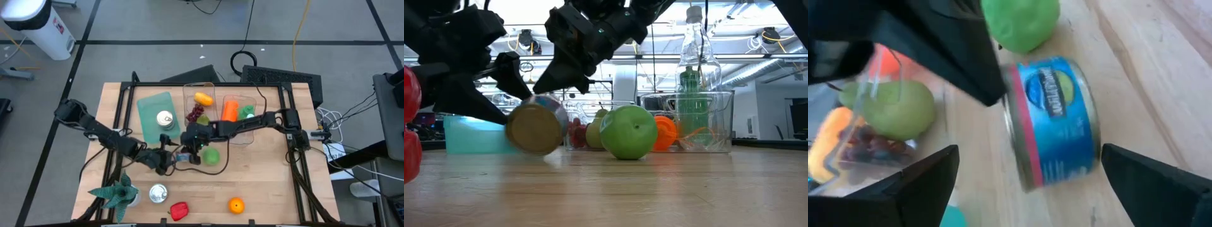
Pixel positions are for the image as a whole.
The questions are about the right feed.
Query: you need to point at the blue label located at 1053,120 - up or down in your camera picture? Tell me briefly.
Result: It has to go up to point at the blue label located at 1053,120.
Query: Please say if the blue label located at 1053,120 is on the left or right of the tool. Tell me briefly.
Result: From what I can see, right.
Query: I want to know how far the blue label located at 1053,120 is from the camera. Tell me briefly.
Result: Depth: 10.1 centimetres.
